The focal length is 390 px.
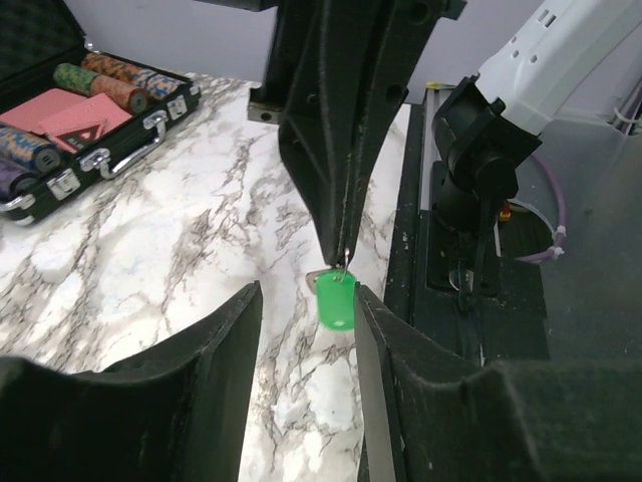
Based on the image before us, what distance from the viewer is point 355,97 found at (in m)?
0.169

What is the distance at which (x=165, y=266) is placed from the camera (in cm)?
39.0

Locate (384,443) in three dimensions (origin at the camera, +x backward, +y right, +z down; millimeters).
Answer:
(-73, 11, 37)

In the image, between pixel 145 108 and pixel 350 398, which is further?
pixel 145 108

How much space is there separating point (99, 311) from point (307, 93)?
287 millimetres

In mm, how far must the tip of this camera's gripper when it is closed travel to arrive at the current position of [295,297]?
227

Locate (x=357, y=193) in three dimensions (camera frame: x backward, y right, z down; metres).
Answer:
(-0.180, 0.015, -0.024)

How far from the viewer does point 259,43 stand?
63.7 centimetres

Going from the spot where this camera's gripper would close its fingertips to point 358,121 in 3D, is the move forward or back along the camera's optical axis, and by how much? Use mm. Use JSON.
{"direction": "forward", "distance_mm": 27}

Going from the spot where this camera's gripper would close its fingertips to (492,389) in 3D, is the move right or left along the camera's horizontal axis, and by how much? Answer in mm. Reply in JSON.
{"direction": "right", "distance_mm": 21}

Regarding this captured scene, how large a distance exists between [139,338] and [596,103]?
27.50 inches

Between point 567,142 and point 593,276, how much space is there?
0.247 m

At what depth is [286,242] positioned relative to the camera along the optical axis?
417mm

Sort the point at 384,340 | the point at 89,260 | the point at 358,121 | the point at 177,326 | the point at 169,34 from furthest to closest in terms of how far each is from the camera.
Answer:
the point at 169,34
the point at 89,260
the point at 177,326
the point at 358,121
the point at 384,340

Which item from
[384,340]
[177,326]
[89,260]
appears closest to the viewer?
[384,340]

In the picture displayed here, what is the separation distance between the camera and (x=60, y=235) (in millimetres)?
410

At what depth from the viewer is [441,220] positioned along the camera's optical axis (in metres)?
0.429

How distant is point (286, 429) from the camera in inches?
11.68

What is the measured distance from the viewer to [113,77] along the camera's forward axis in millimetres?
555

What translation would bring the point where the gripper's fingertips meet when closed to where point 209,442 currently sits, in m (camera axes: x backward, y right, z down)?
(0.068, -0.017, 0.022)

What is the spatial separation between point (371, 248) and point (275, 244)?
10.2 cm

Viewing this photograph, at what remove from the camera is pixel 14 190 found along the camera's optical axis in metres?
0.395

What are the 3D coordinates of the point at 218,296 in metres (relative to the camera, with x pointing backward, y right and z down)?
(-0.370, -0.100, 0.048)

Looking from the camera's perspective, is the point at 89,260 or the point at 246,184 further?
the point at 246,184

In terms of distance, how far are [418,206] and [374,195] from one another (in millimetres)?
54

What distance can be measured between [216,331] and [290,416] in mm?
233
